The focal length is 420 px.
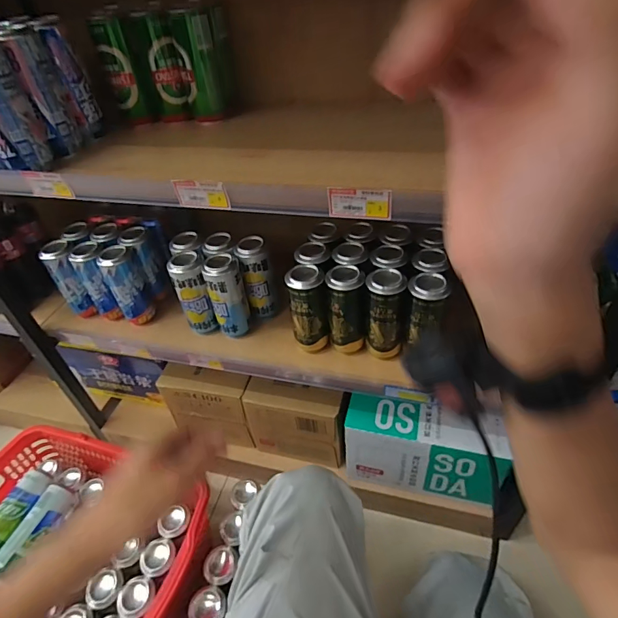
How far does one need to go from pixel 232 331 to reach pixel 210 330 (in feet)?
0.175

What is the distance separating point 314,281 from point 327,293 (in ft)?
0.093

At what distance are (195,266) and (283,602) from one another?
0.517 m

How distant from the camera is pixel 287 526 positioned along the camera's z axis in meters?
0.573

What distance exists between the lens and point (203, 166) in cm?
62.0

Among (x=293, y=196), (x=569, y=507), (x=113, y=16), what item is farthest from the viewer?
(x=113, y=16)

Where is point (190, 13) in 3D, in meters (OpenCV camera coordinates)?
(-0.169, -0.422, 0.601)

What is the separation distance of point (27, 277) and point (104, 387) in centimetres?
34.1

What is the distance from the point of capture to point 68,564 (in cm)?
29.0

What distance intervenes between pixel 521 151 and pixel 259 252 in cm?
61.4

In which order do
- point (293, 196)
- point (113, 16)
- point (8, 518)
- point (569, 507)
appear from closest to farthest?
point (569, 507) < point (293, 196) < point (113, 16) < point (8, 518)

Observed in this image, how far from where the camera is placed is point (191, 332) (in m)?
0.828

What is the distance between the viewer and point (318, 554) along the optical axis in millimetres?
561

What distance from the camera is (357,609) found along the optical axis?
0.547 m

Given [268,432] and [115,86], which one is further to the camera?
[268,432]

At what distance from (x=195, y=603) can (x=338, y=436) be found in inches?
14.81

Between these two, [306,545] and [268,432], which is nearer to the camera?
[306,545]

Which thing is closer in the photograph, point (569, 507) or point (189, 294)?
point (569, 507)

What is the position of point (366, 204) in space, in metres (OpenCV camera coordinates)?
(0.066, -0.120, 0.487)

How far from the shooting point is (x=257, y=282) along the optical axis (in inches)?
30.41

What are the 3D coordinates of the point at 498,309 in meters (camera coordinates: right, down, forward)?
(0.090, 0.000, 0.201)

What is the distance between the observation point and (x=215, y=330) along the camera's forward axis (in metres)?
0.821

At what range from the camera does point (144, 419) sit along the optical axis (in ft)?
3.768
